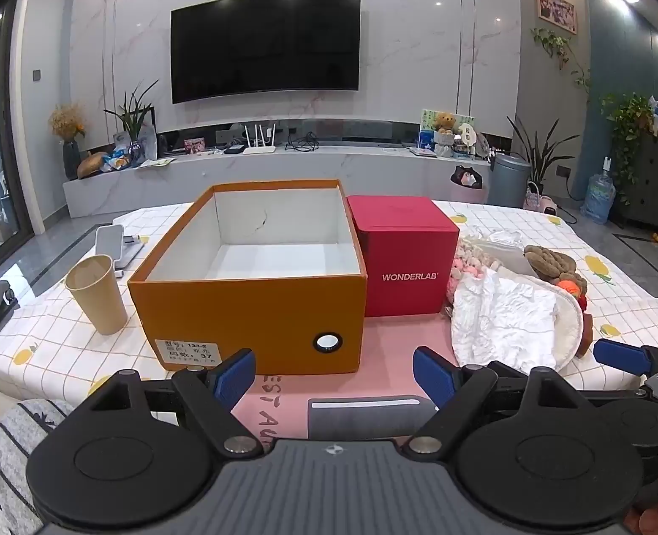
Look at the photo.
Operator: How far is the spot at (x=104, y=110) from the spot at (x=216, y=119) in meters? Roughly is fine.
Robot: 1.0
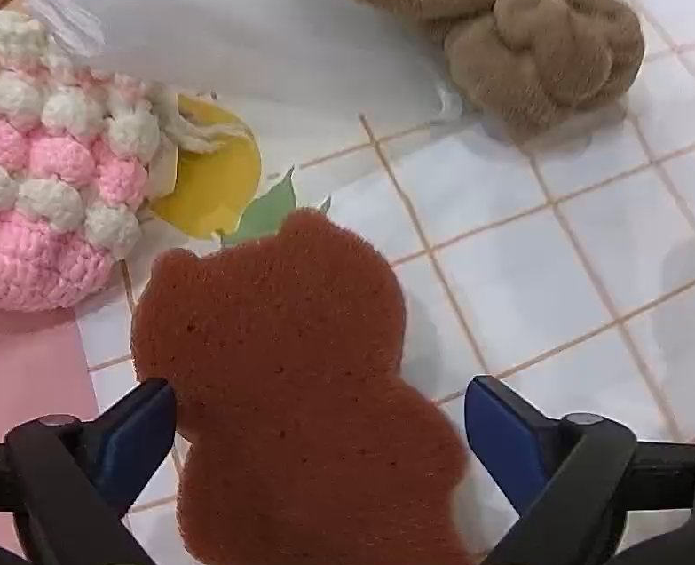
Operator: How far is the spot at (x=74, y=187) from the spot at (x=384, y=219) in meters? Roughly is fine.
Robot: 0.1
